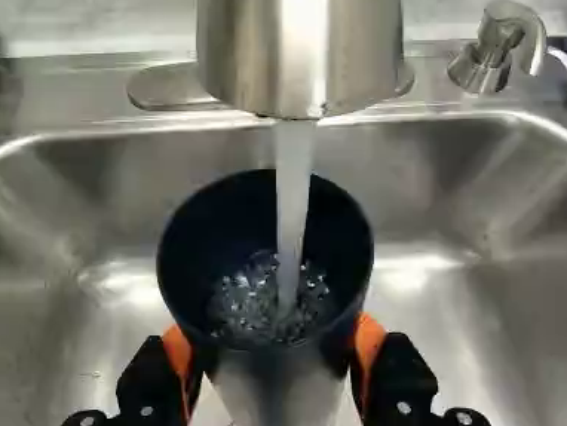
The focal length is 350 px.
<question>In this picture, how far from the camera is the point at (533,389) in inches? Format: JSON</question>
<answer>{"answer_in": 13.9}</answer>
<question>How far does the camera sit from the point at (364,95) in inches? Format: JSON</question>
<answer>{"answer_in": 3.3}</answer>
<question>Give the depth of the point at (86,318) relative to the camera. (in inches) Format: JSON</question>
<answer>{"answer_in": 15.6}</answer>
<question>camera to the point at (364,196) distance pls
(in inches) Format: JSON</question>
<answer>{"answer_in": 15.6}</answer>
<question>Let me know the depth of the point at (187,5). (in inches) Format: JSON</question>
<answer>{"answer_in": 14.1}</answer>
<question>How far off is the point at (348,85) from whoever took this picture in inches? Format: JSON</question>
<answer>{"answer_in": 3.2}</answer>
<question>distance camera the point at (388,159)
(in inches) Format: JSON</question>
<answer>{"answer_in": 14.2}</answer>
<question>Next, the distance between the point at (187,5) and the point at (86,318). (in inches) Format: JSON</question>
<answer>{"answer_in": 13.8}</answer>
